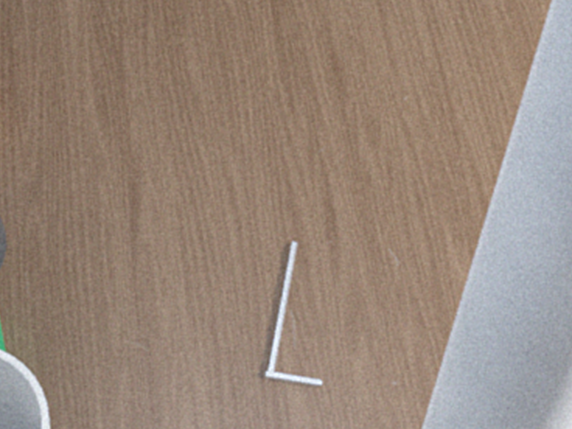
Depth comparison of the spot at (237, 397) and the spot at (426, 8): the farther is the spot at (426, 8).
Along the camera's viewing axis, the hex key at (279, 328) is 694 mm out.
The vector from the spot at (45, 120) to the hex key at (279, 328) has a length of 196 mm.
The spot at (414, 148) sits 749 mm from the camera.
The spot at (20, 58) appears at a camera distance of 776 mm.
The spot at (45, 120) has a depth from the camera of 756 mm.
